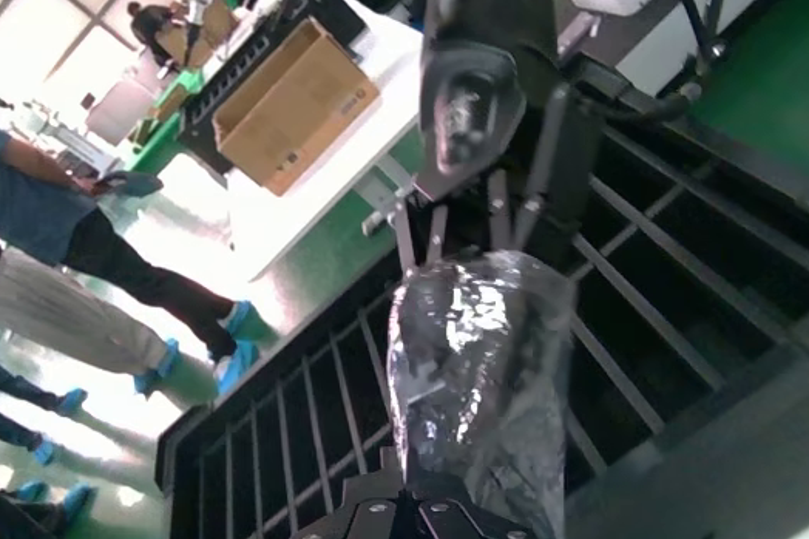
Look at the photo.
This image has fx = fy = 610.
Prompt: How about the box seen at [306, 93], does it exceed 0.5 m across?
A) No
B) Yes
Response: A

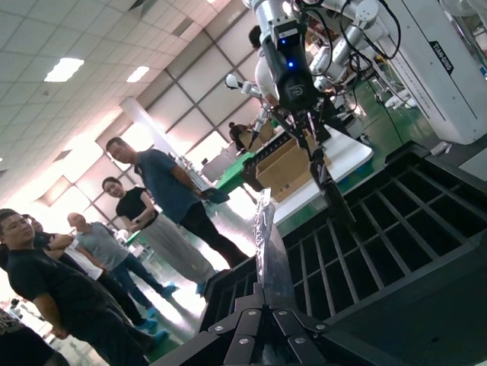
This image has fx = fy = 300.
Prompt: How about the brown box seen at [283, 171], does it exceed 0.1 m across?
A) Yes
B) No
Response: A

